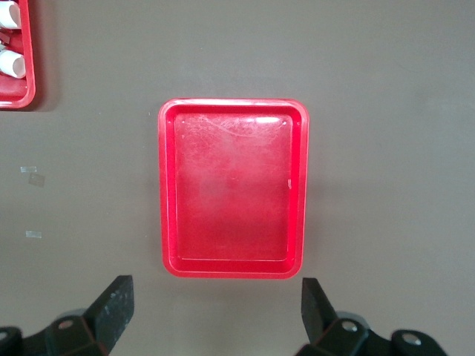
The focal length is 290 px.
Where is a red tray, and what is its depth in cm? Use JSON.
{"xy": [233, 153], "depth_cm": 53.9}
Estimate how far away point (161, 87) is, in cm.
52.4
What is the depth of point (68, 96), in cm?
53.0
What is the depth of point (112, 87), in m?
0.526
